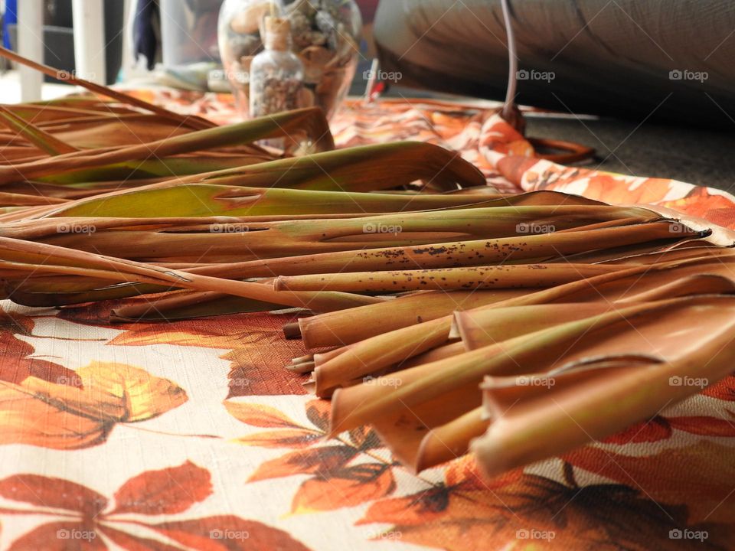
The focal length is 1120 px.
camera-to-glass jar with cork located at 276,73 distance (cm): 98.5
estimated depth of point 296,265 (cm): 57.2
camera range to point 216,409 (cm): 51.4
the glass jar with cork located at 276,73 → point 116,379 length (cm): 51.1
